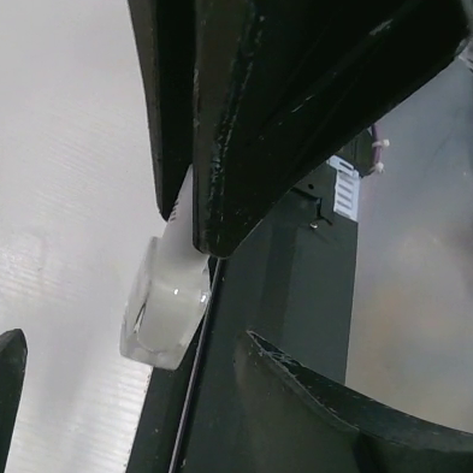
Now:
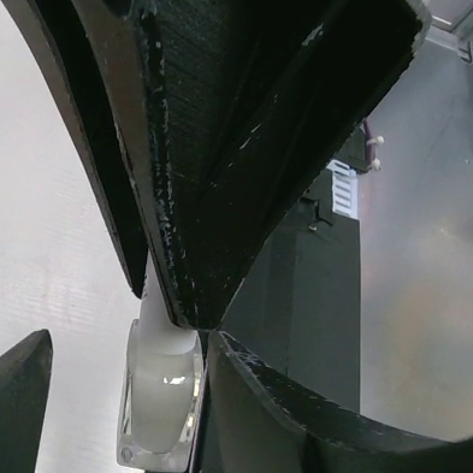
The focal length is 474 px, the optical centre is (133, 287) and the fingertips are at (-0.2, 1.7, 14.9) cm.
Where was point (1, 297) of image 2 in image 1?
out of view
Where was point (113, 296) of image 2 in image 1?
[110, 277]
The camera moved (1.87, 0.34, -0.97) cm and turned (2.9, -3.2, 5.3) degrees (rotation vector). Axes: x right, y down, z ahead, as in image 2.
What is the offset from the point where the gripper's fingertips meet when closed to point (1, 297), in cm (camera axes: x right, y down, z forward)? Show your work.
In image 1: out of view, so can't triangulate
Depth by eye ≈ 35.3 cm
Right of the camera = (x − centre x) × depth ÷ focal length = (1 − 133) × 35.3 ÷ 474 = -9.8 cm
Down from the camera = (y − centre y) × depth ÷ focal length = (297 − 287) × 35.3 ÷ 474 = 0.7 cm
From the fingertips = (right, down, depth) − fingertips = (-9.8, 0.7, 35.3) − (-0.2, 1.7, 14.9) = (-9.6, -1.0, 20.4) cm
Between the fingers? no
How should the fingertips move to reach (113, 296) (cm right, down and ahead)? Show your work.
In image 1: (110, 277)
Lens distortion: small
With the camera's turn undone = (110, 277) rotated by (-2.9, 3.2, -5.3) degrees = (137, 302)
Shift in x = 137 − 113 = 24 px
Pixels from centre = 137 − 133 = 4 px
Depth = (focal length × move right − pixels from centre × move ahead) ÷ shift = (474 × 1.87 − 4 × (-0.97)) ÷ 24 = (886.38 − (-3.88)) ÷ 24 = 890.26 ÷ 24 = 37.1 cm
Right of the camera = (x − centre x) × depth ÷ focal length = (113 − 133) × 37.1 ÷ 474 = -1.6 cm
Down from the camera = (y − centre y) × depth ÷ focal length = (296 − 287) × 37.1 ÷ 474 = 0.7 cm
From the fingertips = (right, down, depth) − fingertips = (-1.6, 0.7, 37.1) − (-0.2, 1.7, 14.9) = (-1.4, -1.0, 22.2) cm
Between the fingers? no
